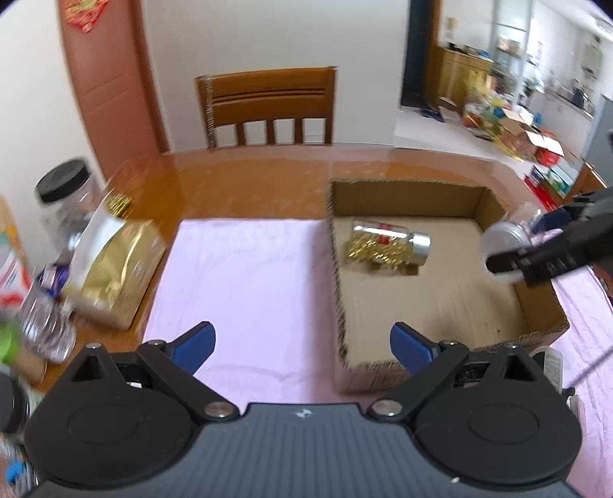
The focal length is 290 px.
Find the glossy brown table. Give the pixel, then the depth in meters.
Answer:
(245, 179), 0.482 meters

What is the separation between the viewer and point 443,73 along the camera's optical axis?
2.694m

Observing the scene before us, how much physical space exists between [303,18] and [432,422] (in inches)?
79.86

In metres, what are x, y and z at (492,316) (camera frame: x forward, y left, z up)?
(0.276, -0.223, -0.069)

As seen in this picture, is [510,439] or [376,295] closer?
[510,439]

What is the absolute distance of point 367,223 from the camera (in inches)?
12.68

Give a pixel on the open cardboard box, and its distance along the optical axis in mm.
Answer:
(540, 306), 241 mm

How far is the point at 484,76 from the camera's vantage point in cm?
255.8

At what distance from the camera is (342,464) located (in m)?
0.043

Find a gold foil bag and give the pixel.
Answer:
(111, 272)

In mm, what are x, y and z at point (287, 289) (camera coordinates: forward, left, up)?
(326, 18, -36)

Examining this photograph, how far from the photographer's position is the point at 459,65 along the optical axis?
255.6 cm

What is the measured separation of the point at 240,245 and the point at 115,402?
0.327 metres

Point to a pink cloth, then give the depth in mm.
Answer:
[245, 283], 332 mm

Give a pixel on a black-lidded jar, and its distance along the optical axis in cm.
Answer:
(64, 195), 26.5 cm

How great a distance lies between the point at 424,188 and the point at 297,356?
27.6 centimetres

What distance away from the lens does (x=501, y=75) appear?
2.586 meters

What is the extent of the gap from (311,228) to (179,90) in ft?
6.492

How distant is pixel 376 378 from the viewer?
21.0 centimetres

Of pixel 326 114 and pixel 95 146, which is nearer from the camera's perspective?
pixel 326 114

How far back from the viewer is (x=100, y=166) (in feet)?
3.939

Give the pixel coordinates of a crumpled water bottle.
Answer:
(41, 306)
